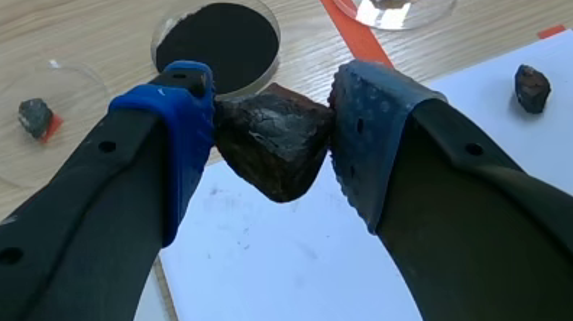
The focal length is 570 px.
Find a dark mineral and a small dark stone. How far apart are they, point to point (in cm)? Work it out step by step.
Dark mineral: at (272, 132), depth ≈ 14.4 cm
Small dark stone: at (533, 88), depth ≈ 32.9 cm
Offset in the image plane ≈ 16.8 cm
Depth offset = 32.9 - 14.4 = 18.5 cm
Distance = sqrt(offset in the image plane^2 + depth offset^2) = sqrt(16.8^2 + 18.5^2) = 25.0 cm
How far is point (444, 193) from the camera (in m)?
0.104
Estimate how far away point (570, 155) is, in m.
0.325
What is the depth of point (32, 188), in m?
0.350
